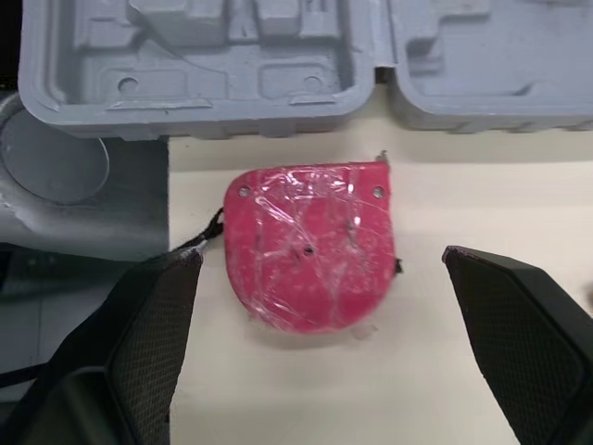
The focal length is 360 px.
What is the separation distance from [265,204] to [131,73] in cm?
7.3

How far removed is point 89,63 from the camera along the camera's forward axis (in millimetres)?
131

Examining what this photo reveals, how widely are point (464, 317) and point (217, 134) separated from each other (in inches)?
4.01

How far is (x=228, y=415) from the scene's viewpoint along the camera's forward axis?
0.121m

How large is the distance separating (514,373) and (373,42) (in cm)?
11.0

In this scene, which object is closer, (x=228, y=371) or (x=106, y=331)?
(x=106, y=331)

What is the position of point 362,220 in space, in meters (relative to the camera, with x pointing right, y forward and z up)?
(0.022, 0.118, 0.002)

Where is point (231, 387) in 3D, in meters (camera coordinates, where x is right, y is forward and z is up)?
(-0.022, 0.123, -0.054)

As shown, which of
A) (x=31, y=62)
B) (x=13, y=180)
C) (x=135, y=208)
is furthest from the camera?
(x=135, y=208)

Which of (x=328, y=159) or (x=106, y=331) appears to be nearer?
(x=106, y=331)

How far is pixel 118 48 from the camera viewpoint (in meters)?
0.132

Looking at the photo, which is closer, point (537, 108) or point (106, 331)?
point (106, 331)

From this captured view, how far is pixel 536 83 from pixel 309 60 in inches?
3.29

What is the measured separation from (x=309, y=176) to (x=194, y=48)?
68 mm

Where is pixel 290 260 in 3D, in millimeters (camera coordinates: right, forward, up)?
(-2, 115, -10)

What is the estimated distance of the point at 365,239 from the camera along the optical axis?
11.7 cm

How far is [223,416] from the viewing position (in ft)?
0.396

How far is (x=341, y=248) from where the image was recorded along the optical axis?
0.116 m

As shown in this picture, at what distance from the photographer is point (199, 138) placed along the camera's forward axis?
137 mm

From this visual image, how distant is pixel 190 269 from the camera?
0.094m

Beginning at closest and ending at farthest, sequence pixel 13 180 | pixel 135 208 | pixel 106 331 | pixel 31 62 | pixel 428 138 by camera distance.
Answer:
pixel 106 331 → pixel 31 62 → pixel 428 138 → pixel 13 180 → pixel 135 208

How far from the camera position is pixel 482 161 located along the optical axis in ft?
0.466

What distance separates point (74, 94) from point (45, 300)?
846mm
